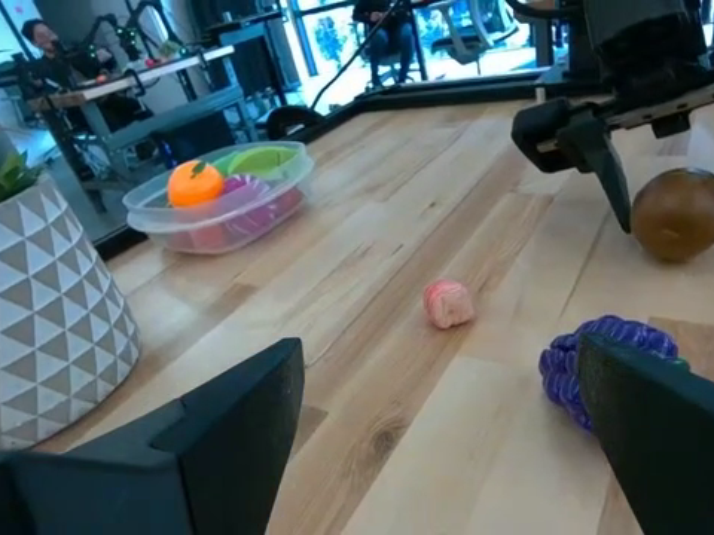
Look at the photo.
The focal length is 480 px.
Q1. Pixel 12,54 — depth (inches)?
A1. 139.4in from the camera.

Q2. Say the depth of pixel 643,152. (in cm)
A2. Close to 41.1cm.

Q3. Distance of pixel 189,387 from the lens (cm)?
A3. Around 29.6cm.

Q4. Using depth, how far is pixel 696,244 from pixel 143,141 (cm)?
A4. Roughly 362.1cm.

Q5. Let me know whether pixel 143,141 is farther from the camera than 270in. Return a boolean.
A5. false

